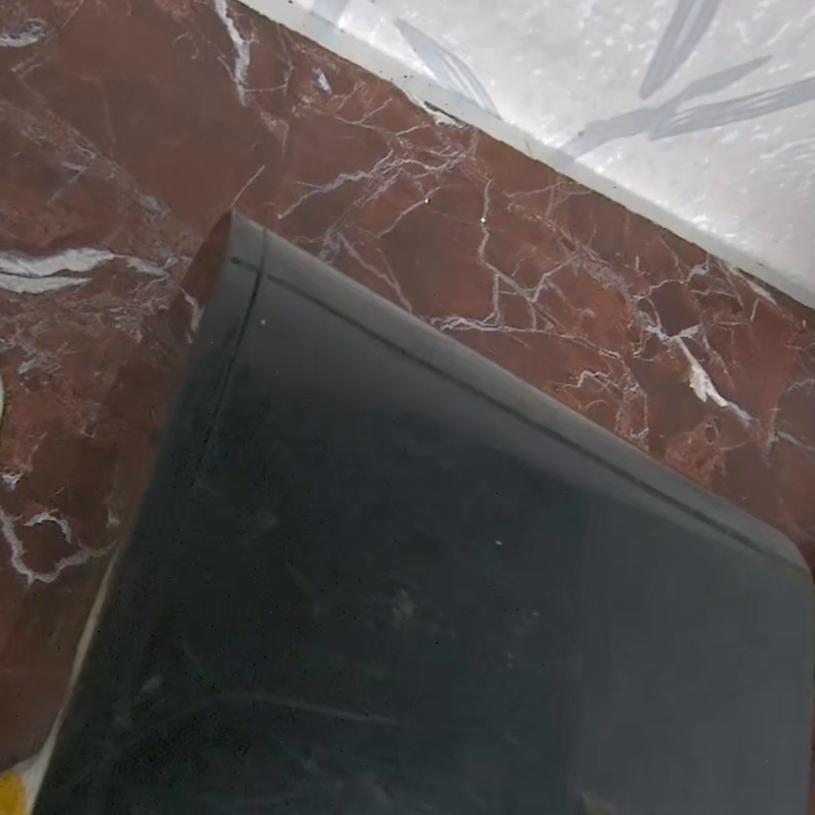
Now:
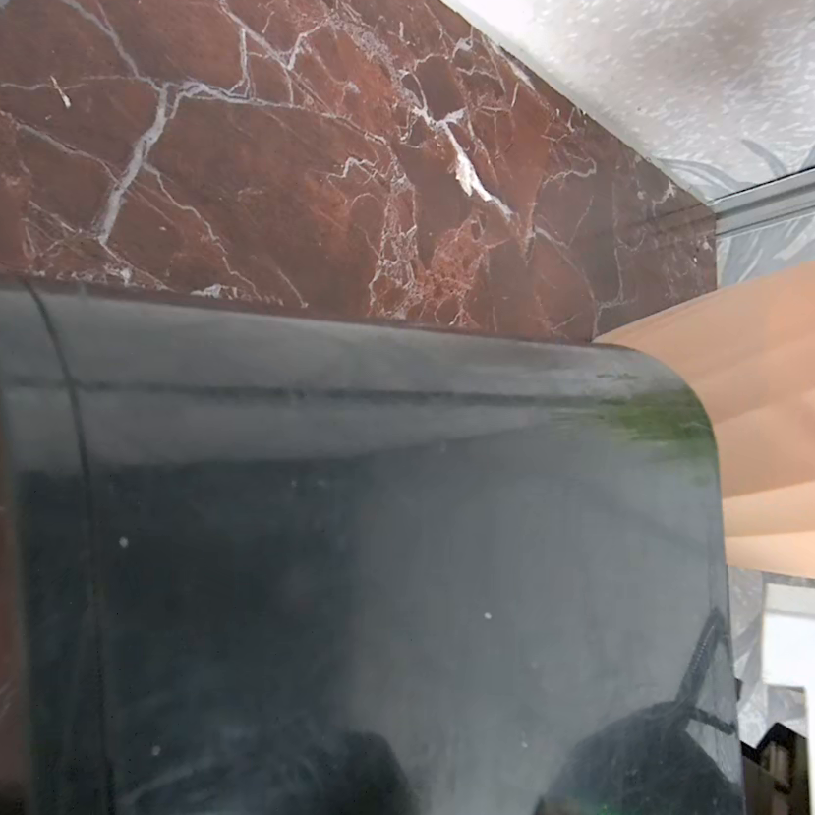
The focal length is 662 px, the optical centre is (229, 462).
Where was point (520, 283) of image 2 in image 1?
[761, 485]
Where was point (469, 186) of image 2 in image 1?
[703, 393]
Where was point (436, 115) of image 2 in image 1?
[670, 331]
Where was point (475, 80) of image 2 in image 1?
[711, 299]
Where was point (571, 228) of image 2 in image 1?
out of view
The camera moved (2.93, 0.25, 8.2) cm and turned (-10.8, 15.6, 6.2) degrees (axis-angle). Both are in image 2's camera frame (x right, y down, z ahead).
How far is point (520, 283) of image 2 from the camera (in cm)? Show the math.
In image 1: (761, 485)
Lens distortion: small, but non-square pixels can throw off triangulation
Estimated depth ≈ 46.7 cm
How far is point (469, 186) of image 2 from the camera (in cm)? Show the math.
In image 1: (703, 393)
Lens distortion: small, but non-square pixels can throw off triangulation
Estimated depth ≈ 43.7 cm
